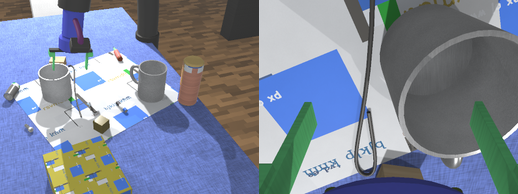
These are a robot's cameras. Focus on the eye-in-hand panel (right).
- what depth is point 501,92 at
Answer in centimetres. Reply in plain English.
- From the viewpoint of this photo, point 501,92 is 15.7 cm away.
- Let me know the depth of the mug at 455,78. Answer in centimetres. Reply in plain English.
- Measured from the camera, the mug at 455,78 is 20.4 cm away.
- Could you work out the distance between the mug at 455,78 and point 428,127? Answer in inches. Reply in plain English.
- From the mug at 455,78 to point 428,127 it is 2.5 in.
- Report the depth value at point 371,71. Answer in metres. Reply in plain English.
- The range from the camera to point 371,71 is 0.191 m.
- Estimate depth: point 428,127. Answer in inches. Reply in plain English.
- Along the camera's viewing axis, point 428,127 is 6.5 in out.
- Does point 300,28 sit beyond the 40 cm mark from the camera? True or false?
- False
